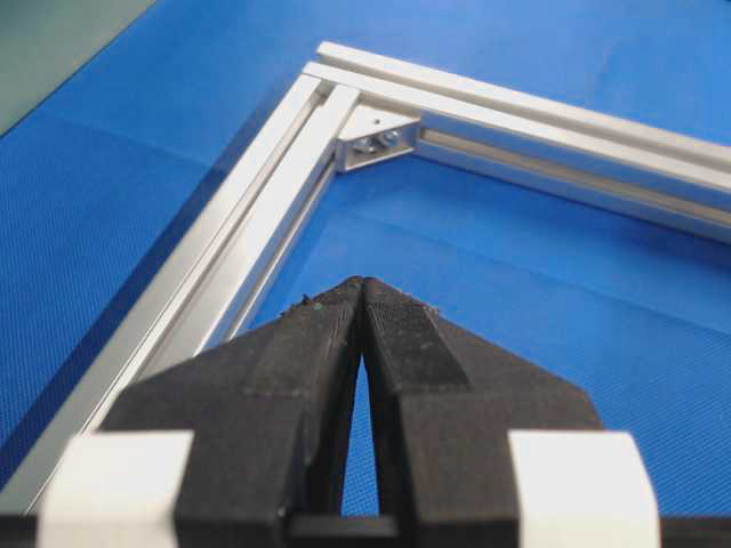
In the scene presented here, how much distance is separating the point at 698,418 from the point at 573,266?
7.7 centimetres

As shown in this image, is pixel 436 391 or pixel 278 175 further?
pixel 278 175

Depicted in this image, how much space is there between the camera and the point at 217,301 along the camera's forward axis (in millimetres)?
246

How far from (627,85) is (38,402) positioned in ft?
1.082

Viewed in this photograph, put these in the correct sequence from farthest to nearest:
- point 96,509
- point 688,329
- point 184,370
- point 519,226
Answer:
point 519,226, point 688,329, point 184,370, point 96,509

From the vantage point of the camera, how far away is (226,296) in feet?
0.813

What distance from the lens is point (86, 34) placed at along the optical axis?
388 mm

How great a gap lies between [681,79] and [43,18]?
0.352 meters

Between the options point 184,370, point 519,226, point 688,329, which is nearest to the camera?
point 184,370

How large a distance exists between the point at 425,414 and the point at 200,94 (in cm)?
32.0

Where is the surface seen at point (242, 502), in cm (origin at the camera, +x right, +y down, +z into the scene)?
(-0.9, 2.0, 6.2)

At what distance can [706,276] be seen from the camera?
30.6 cm

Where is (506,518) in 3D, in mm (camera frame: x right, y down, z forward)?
(13, 21, 62)

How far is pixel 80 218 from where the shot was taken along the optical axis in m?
0.304

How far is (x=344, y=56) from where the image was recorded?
1.140ft

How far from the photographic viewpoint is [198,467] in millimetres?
66

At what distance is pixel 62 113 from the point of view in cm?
34.8

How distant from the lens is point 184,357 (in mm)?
231

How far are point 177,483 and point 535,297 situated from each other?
0.802 feet

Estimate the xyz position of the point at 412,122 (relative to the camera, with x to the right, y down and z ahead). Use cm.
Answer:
(2.7, -6.6, 32.8)

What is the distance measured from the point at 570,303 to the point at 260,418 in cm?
23.9

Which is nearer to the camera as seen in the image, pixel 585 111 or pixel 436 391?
pixel 436 391

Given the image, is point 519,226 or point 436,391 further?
point 519,226
